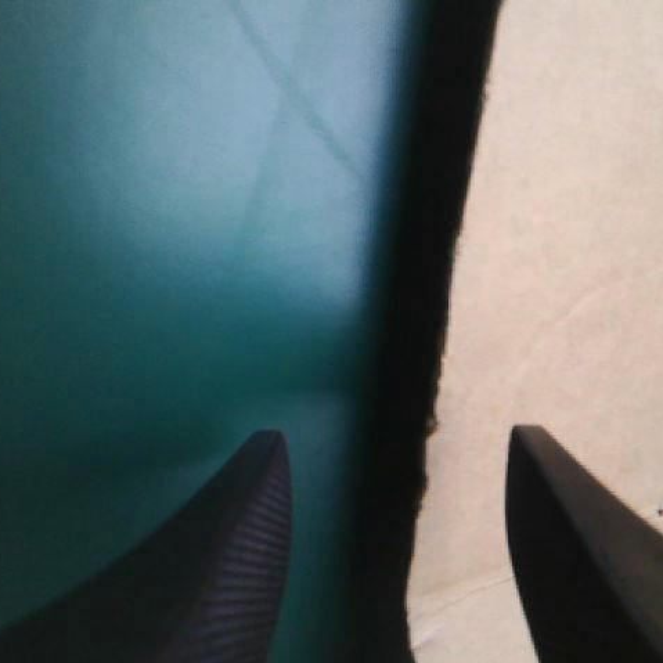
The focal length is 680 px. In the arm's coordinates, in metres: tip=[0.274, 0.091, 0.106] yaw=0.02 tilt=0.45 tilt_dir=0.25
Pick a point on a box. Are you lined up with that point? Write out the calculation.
Box: at (609, 278)
Spot straight below the gripper: (339, 412)
Gap right in the picture ≈ 0.072 m
Gap up in the picture ≈ 0.021 m
Picture right, in the arm's axes = (cos(yaw), sin(yaw)) = (cos(0.02), sin(0.02)) = (1.000, 0.020)
Picture up, in the arm's axes = (-sin(yaw), cos(yaw)) = (-0.020, 1.000)
Move = gap right * picture right + gap up * picture up = 0.072 * (1.000, 0.020) + 0.021 * (-0.020, 1.000) = (0.072, 0.022) m
Target = tip + move = (0.274, 0.091) + (0.072, 0.022) = (0.346, 0.113) m
Length of the move = sqrt(0.072^2 + 0.022^2) = 0.075 m
Lined up (within 0.02 m)? 0.075 >= 0.02, so no
